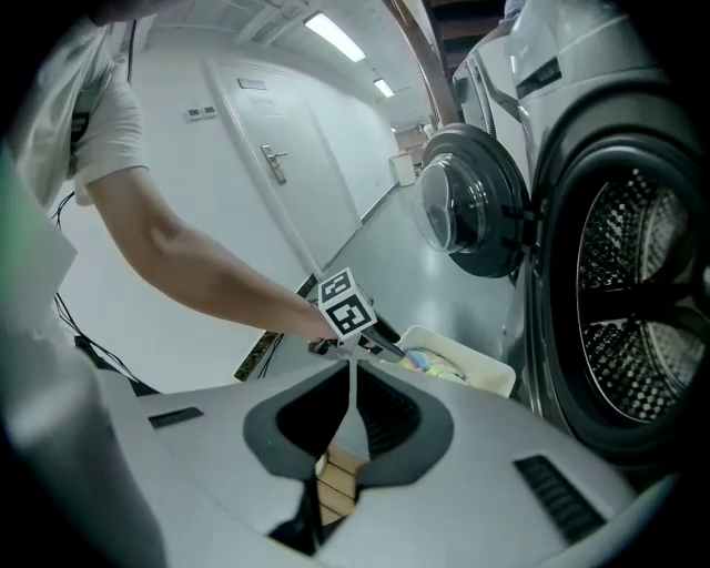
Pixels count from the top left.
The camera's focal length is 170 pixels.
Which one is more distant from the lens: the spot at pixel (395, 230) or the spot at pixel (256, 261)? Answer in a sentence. The spot at pixel (395, 230) is further.
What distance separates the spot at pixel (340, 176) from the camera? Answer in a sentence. I'd say 1789 mm.
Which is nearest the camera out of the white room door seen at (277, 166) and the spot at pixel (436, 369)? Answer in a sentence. That would be the spot at pixel (436, 369).
